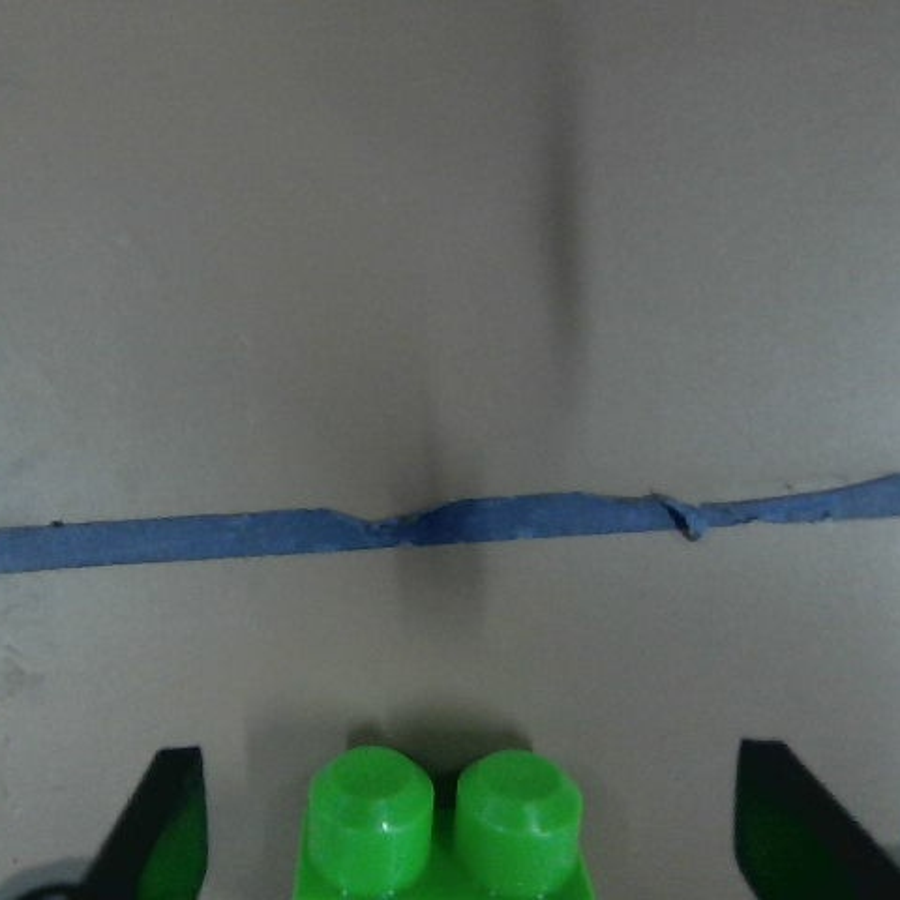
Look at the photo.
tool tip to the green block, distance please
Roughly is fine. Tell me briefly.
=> It measures 3 centimeters.
